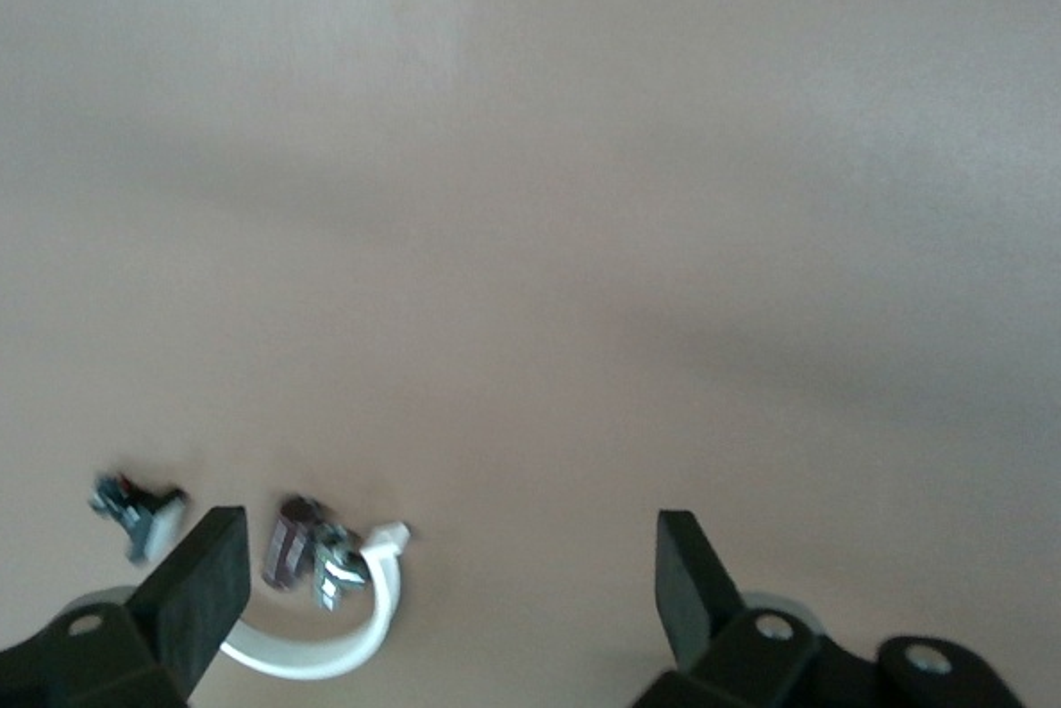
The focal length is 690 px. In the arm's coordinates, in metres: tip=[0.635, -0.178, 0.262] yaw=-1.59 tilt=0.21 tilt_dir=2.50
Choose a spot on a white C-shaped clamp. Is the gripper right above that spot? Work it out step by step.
White C-shaped clamp: at (272, 655)
Spot straight below the gripper: (531, 277)
Gap right in the image ≈ -0.197 m
Gap up in the image ≈ -0.297 m
Image right, in the arm's axes = (cos(yaw), sin(yaw)) = (cos(-1.59), sin(-1.59)) = (-0.019, -1.000)
Image up, in the arm's axes = (-sin(yaw), cos(yaw)) = (1.000, -0.019)
Move = gap right · image right + gap up · image up = -0.197 · (-0.019, -1.000) + (-0.297) · (1.000, -0.019) = (-0.293, 0.203) m
Target = tip + move = (0.635, -0.178) + (-0.293, 0.203) = (0.342, 0.025) m
Length of the move = √((-0.293)² + 0.203²) = 0.356 m
Lined up (within 0.02 m)? 0.356 ≥ 0.02, so no
